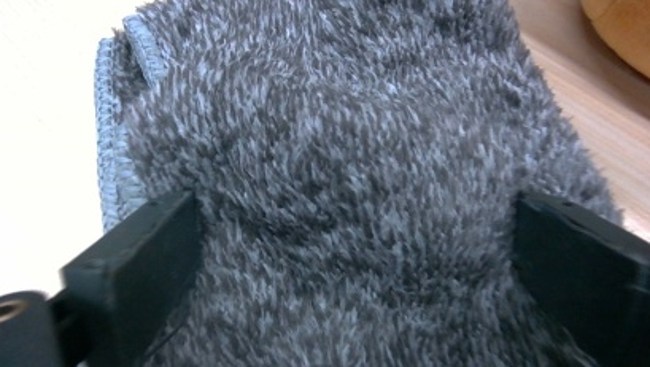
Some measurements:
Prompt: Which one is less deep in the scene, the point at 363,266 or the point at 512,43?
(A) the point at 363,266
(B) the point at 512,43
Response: (A)

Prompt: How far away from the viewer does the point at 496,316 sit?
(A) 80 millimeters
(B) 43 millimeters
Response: (A)

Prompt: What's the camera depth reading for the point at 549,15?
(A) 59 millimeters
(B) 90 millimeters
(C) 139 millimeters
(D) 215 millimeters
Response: (C)

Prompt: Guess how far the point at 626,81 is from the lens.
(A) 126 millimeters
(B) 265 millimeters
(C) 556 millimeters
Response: (A)

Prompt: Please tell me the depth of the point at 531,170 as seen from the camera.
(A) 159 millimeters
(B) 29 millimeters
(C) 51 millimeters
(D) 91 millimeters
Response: (D)

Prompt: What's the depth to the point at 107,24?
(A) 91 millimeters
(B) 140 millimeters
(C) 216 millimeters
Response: (B)

